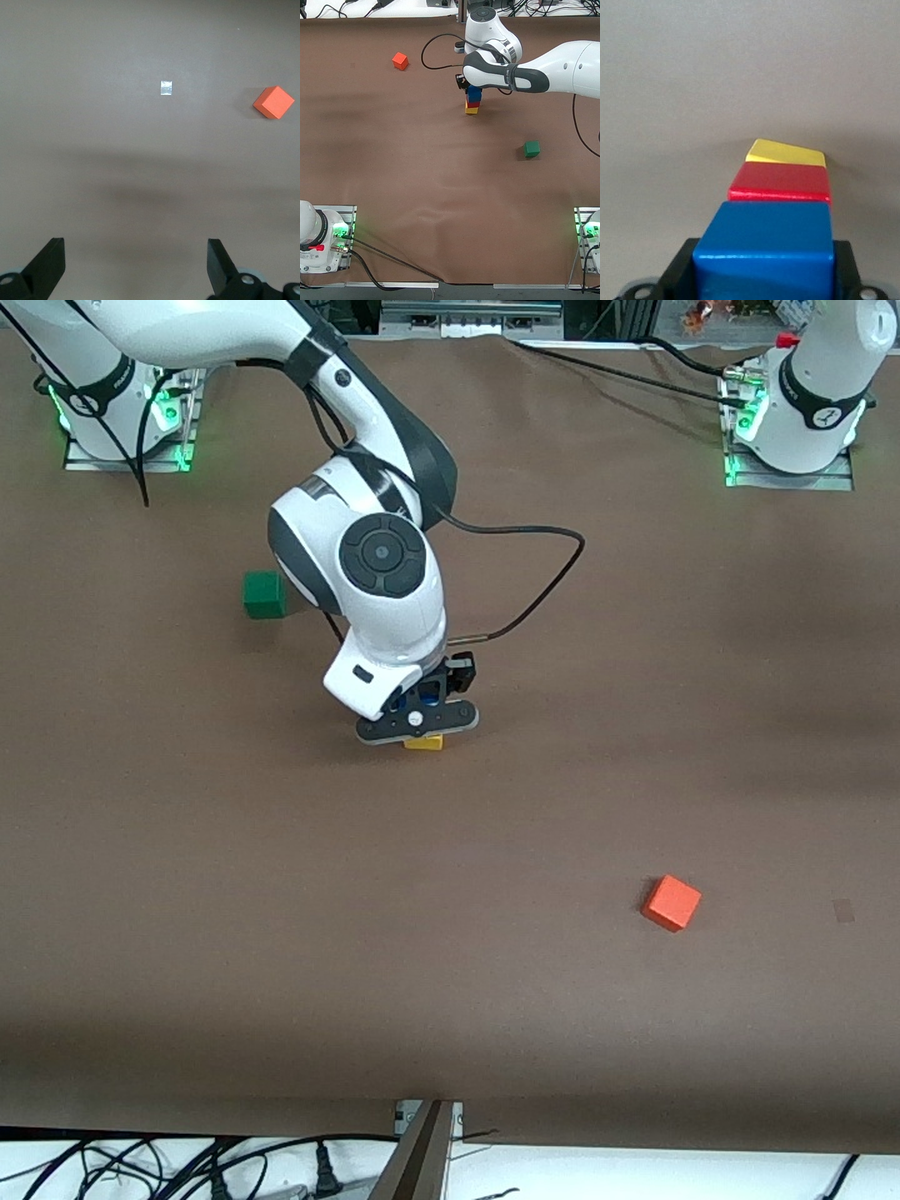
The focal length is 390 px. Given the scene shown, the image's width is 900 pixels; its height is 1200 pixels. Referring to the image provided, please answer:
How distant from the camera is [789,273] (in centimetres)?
13.6

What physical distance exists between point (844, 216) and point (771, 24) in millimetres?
147

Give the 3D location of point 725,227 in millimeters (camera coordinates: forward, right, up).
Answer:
(156, -9, -30)

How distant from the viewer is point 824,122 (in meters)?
0.266

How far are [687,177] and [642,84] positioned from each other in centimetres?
7.4

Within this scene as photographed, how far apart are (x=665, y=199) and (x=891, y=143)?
17.0 cm

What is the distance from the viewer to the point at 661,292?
0.123m

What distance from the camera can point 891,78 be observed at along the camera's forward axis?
0.252m

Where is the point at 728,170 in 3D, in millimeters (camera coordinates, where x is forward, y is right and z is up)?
(286, -15, -15)

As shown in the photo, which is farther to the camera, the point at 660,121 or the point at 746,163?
the point at 660,121

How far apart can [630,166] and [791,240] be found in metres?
0.184

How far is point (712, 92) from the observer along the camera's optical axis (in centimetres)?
27.3

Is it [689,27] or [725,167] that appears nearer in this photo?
[689,27]

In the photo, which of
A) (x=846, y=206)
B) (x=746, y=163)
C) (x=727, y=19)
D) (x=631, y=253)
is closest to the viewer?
(x=746, y=163)

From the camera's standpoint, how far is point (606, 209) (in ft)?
1.010

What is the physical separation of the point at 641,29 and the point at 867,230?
0.708 feet

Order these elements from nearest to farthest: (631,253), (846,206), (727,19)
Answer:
1. (727,19)
2. (846,206)
3. (631,253)

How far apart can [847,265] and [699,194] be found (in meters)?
0.175

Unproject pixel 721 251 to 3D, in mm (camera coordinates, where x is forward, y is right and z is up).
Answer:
(139, -10, -35)

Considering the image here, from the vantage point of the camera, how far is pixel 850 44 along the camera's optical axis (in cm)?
25.0

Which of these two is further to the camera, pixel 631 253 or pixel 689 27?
pixel 631 253

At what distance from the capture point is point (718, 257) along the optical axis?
0.452 ft

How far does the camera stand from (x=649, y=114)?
28.4cm
